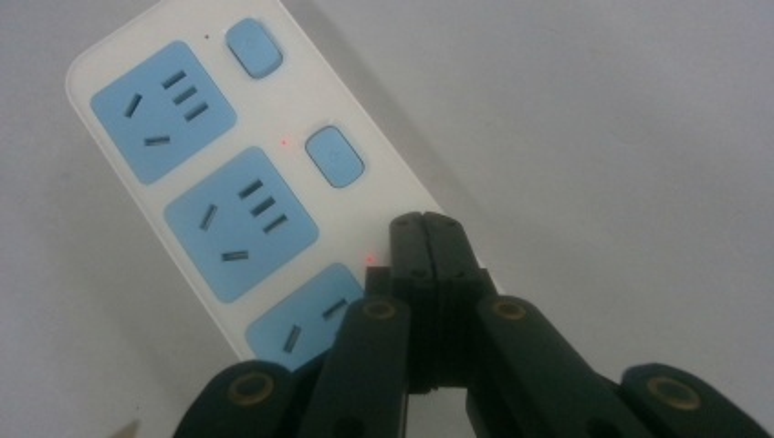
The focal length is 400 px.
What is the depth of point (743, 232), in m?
0.140
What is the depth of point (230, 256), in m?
0.111
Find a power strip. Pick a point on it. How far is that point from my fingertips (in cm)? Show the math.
Where the fingertips would meet: at (417, 242), depth ≈ 11.2 cm
Power strip: at (205, 196), depth ≈ 11.3 cm
Forward = object depth - fingertip depth = 11.3 - 11.2 = 0.1 cm
Right of the fingertips ≈ -6.1 cm
Down from the fingertips ≈ -1.3 cm
Straight-line distance = √(forward² + right² + down²) = √(0.1² + (-6.1)² + (-1.3)²) = 6.2 cm
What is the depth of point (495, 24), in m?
0.150
